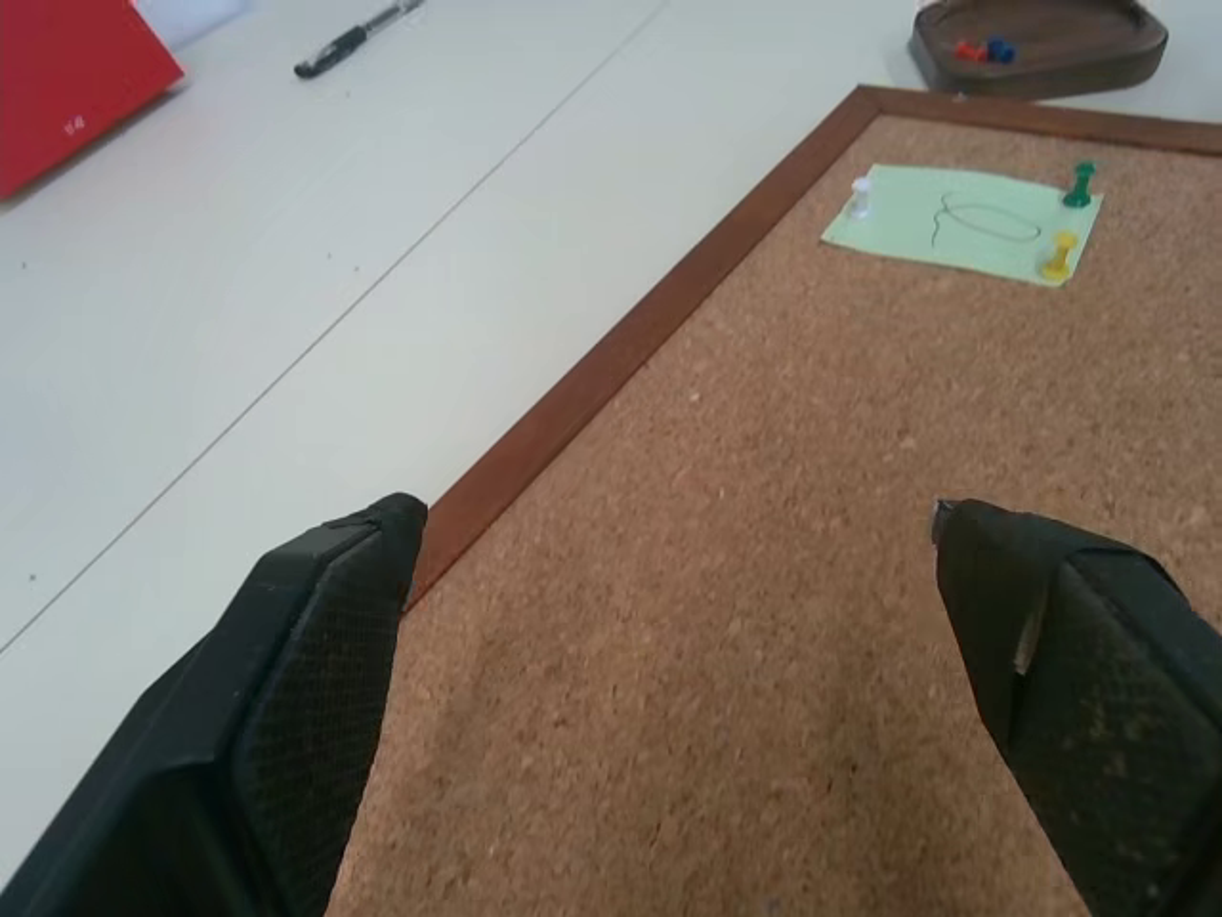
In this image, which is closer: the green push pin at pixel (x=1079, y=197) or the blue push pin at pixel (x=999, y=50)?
green push pin

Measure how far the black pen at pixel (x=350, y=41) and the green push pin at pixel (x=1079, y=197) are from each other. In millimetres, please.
453

